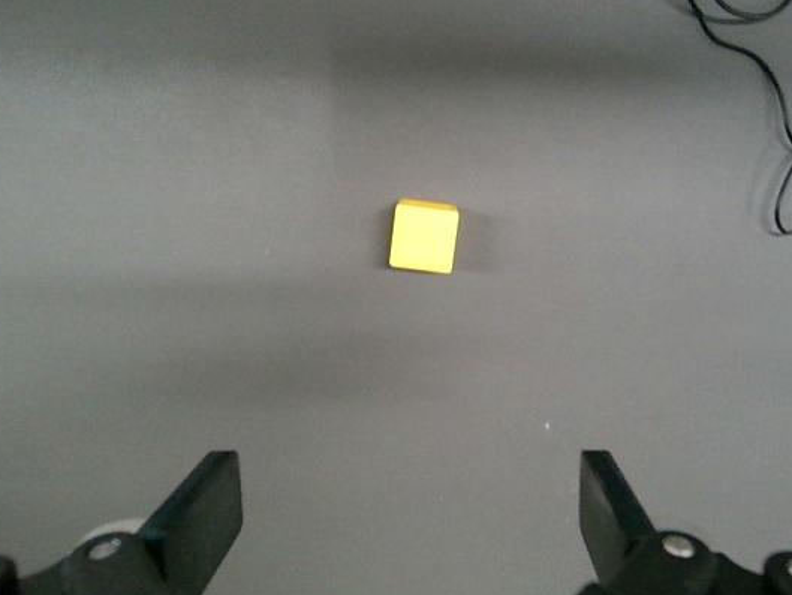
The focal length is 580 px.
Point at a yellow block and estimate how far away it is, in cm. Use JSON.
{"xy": [424, 225], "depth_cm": 46.1}
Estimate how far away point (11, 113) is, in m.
0.490
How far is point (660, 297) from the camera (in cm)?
52.7
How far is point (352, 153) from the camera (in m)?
0.499
